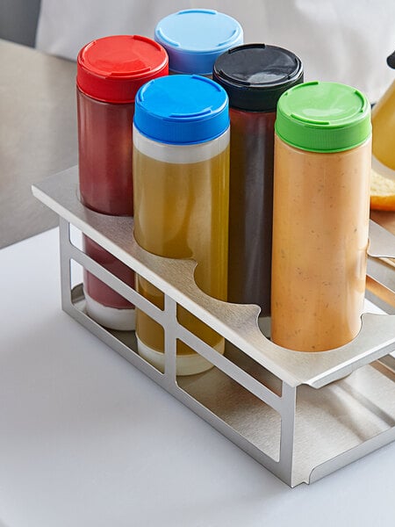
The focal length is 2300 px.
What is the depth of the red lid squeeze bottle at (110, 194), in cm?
179.4
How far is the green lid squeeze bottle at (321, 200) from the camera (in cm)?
171.9
